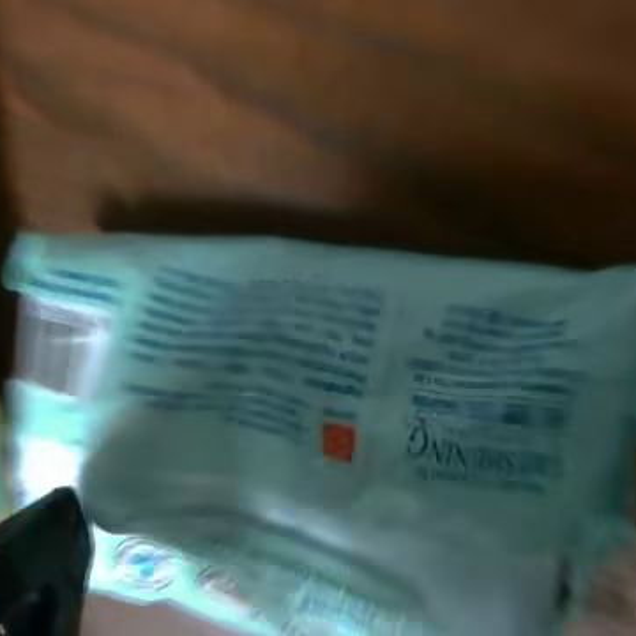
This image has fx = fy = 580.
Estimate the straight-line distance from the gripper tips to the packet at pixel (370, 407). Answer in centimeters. 2.3 centimeters
